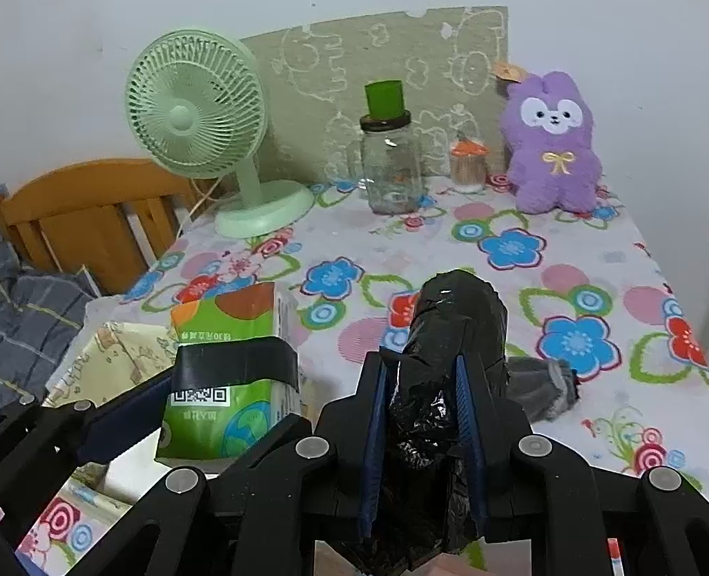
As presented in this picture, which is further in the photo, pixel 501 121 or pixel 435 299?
pixel 501 121

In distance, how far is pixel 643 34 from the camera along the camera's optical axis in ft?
1.522

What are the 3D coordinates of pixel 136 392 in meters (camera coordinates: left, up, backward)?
(0.081, -0.039, -0.138)

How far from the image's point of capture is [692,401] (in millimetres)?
264

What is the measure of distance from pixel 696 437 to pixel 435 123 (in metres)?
0.590

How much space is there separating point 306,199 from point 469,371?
2.005 feet

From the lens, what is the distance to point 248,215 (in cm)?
66.0

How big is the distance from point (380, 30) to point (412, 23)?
0.053 m

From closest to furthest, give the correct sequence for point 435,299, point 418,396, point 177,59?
point 418,396
point 435,299
point 177,59

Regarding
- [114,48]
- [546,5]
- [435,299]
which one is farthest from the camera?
[114,48]

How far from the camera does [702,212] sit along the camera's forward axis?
0.606 metres

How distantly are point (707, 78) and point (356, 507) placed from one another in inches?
31.50

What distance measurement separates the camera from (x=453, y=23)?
546mm

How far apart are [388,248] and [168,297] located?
1.012ft

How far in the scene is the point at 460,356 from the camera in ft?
0.378

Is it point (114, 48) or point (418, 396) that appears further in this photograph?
point (114, 48)

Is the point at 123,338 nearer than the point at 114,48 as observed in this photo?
Yes

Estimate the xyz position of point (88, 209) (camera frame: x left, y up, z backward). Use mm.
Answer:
(675, 178, -904)

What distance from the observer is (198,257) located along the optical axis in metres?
0.620

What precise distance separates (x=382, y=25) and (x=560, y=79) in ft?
0.953

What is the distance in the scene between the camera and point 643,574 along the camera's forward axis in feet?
0.162

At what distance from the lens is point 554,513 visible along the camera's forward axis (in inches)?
2.28

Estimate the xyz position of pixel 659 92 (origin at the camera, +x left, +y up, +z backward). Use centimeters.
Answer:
(-49.2, 31.9, -51.1)
